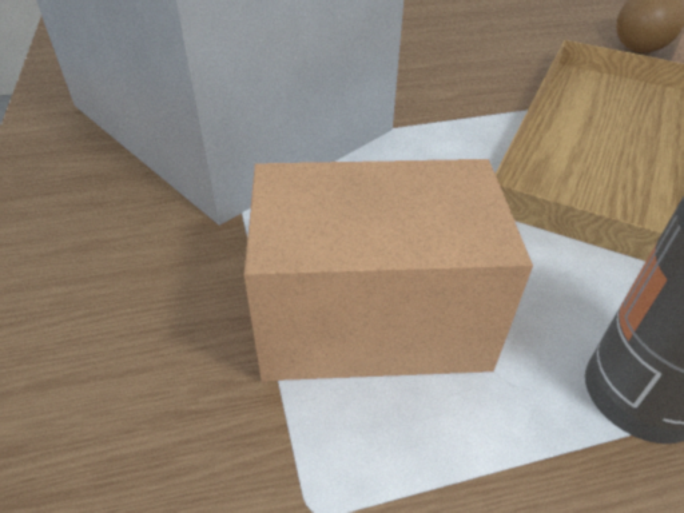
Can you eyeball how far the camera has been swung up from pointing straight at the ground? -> 45°
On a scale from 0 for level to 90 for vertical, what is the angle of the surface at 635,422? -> 90°
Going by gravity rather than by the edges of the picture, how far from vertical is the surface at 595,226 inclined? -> 0°
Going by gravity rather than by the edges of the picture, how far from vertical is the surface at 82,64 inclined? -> 0°
